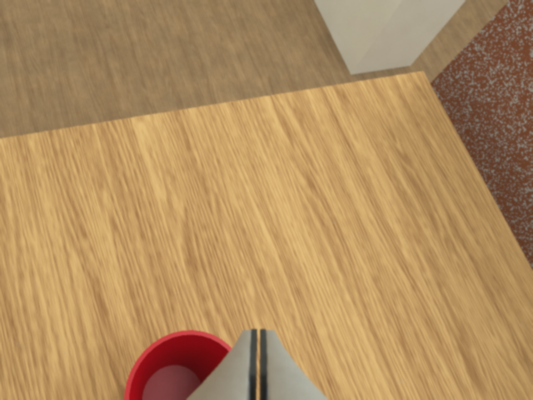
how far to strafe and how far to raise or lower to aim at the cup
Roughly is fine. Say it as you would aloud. left: eight centimetres, then down: seventeen centimetres
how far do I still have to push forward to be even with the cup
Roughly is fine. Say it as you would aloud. twenty-four centimetres
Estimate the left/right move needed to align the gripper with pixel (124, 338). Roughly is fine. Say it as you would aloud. left: twelve centimetres
